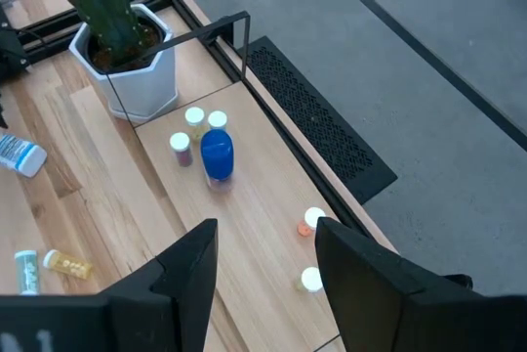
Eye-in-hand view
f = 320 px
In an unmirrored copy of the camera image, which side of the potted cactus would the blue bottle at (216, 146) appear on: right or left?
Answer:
Right.
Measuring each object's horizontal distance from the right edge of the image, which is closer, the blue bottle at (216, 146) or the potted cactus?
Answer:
The blue bottle.
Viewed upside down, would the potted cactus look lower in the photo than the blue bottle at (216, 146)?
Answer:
Yes.
